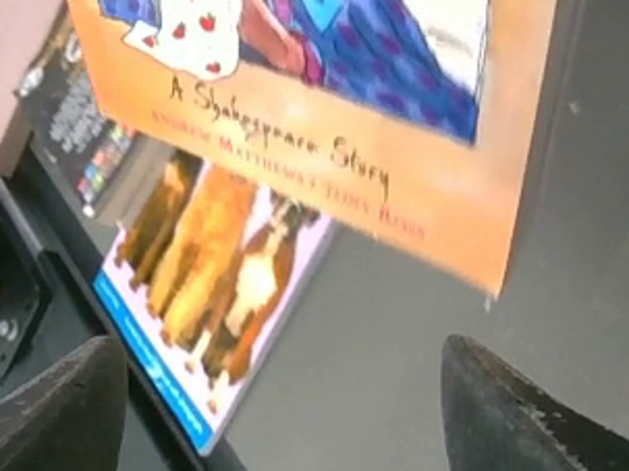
relative depth point (x=38, y=152) wrt point (x=214, y=403)	8.8 inches
depth reading for point (x=621, y=339)	9.6 inches
point (x=275, y=326) distance to camera	13.8 inches
farther from viewpoint point (x=316, y=407) vs point (x=578, y=341)	point (x=316, y=407)
lens-to-point (x=98, y=326) distance	18.7 inches
est. distance point (x=275, y=326) to point (x=38, y=152)	12.6 inches
